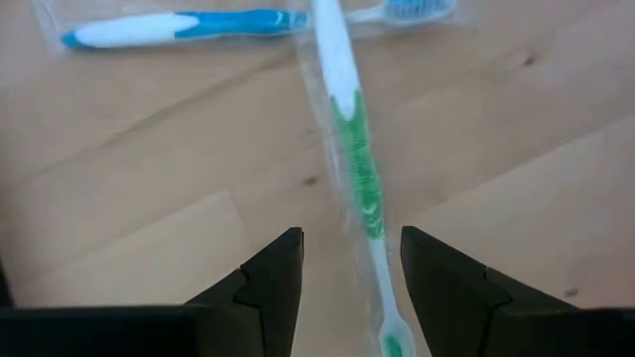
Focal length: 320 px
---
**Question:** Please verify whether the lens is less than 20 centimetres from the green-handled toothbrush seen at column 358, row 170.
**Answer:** yep

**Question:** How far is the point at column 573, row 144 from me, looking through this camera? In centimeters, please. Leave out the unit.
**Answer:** 13.4

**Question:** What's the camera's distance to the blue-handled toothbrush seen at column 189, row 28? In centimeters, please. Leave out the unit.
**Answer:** 14.2

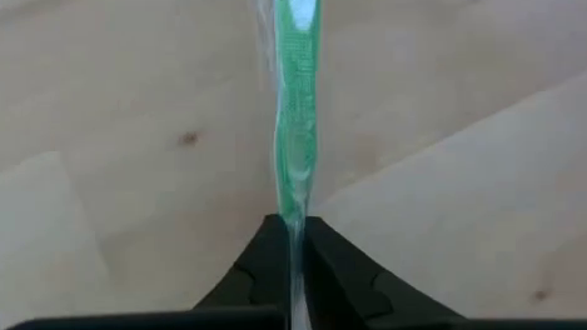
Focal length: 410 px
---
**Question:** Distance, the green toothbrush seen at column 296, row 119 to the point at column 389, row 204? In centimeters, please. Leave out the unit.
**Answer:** 3.8

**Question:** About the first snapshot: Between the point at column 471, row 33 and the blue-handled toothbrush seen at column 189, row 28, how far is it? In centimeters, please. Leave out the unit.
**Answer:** 12.6

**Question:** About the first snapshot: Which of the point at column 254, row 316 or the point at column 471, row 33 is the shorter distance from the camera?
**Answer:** point at column 254, row 316

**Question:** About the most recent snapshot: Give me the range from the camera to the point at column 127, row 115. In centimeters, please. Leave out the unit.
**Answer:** 11.4

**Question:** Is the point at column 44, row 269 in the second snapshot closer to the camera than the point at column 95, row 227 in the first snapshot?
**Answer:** yep

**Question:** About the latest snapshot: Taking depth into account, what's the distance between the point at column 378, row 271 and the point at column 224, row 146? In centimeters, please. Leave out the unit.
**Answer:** 6.1

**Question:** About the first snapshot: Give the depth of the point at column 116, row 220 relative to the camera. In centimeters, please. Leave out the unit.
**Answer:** 14.2

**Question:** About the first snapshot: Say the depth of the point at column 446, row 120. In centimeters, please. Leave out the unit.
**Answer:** 13.9

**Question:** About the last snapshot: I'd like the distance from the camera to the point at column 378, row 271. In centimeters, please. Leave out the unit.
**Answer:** 7.5

